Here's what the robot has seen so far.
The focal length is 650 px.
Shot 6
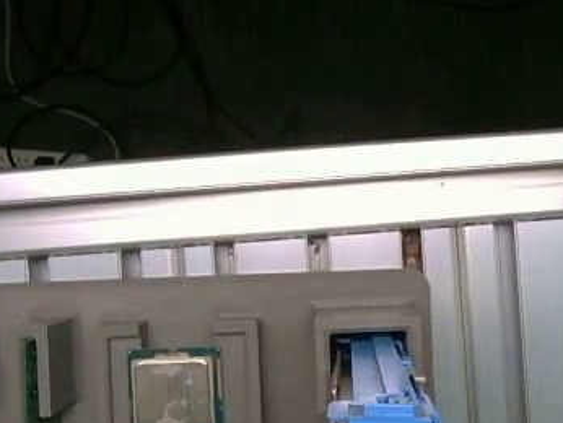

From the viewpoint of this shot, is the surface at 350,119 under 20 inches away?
No
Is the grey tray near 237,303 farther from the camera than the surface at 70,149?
No
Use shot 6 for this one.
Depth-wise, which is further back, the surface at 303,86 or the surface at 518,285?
surface at 303,86
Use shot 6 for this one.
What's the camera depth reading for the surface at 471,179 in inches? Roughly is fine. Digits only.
11
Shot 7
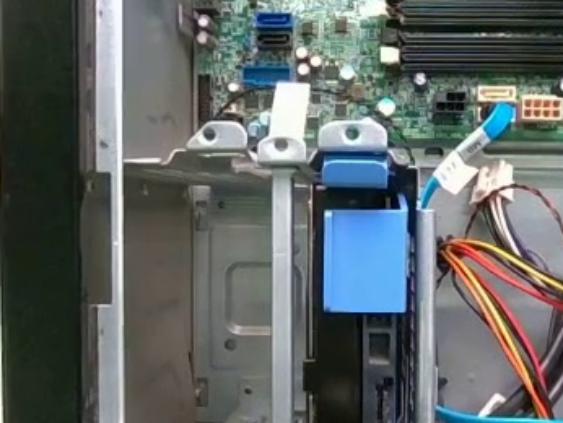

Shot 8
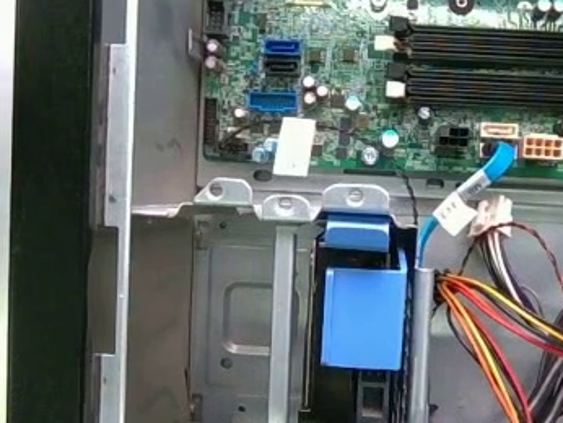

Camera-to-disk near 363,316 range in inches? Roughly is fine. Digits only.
6
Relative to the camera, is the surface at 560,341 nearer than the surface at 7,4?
Yes
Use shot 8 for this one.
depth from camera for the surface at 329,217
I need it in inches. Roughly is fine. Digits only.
7
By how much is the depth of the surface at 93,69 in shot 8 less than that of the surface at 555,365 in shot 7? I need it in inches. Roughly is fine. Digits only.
3
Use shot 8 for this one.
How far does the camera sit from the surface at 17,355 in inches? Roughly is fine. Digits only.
6
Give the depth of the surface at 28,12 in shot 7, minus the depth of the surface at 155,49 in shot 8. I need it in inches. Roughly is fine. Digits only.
-4
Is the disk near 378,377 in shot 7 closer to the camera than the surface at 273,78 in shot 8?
Yes
